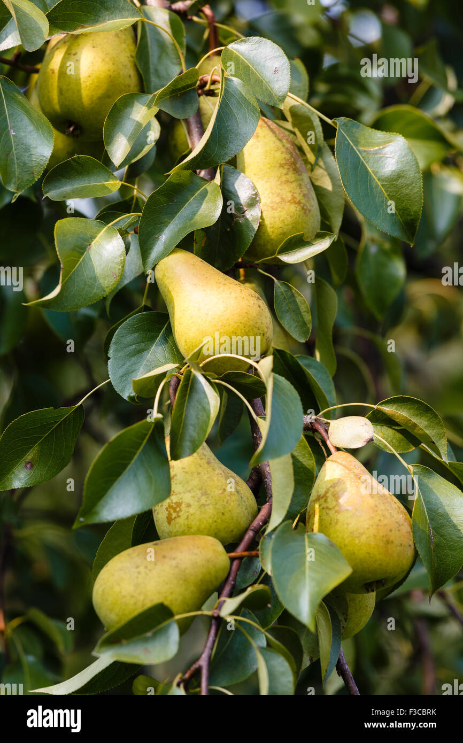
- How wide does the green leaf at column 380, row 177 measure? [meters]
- Somewhere near 0.052m.
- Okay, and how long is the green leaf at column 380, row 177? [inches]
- Looks like 3.7in.
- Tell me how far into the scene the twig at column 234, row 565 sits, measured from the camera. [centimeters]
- It's about 59.3cm away.
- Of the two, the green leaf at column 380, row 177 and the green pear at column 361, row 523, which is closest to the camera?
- The green pear, I think.
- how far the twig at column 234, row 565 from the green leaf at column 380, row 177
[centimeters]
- Close to 28.0cm.
